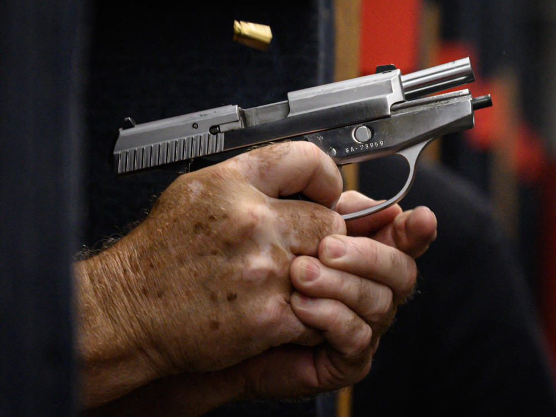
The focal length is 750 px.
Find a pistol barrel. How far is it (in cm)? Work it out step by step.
Location: (437, 78)
Endpoints: (403, 88), (472, 68)
Apparent span = sqrt((472 - 403)**2 + (88 - 68)**2) = 72 px
Physical span ~ 2.9 cm
Depth = focal length * physical span / apparent span = 750 * 2.9 / 72 = 30.2 cm
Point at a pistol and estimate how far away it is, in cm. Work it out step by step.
Location: (316, 122)
Endpoints: (113, 149), (491, 102)
Apparent span = sqrt((491 - 113)**2 + (149 - 102)**2) = 381 px
Physical span ~ 16.1 cm
Depth = focal length * physical span / apparent span = 750 * 16.1 / 381 = 31.7 cm
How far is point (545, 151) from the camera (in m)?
0.364
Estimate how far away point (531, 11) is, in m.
0.357
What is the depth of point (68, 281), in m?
0.177
